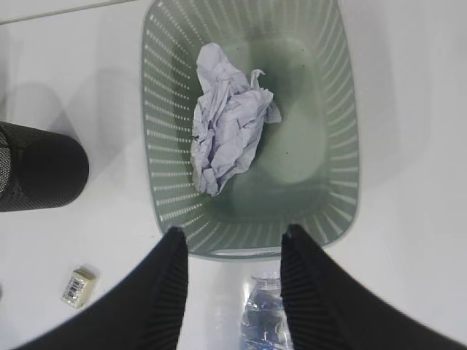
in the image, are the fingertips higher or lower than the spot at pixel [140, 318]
higher
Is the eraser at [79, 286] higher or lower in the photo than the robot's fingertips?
lower
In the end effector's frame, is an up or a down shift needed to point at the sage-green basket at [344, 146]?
down
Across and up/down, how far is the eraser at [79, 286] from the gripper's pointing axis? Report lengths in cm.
15.0 cm to the left, 19.0 cm down
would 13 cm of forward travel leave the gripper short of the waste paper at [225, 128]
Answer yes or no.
yes
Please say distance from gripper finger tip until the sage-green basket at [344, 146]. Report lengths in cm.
19.0 cm
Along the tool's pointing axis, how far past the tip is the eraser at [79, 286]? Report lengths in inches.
7.2 in
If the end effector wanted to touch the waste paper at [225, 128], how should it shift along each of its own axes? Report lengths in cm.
0.1 cm to the left, 3.0 cm down, 19.6 cm forward
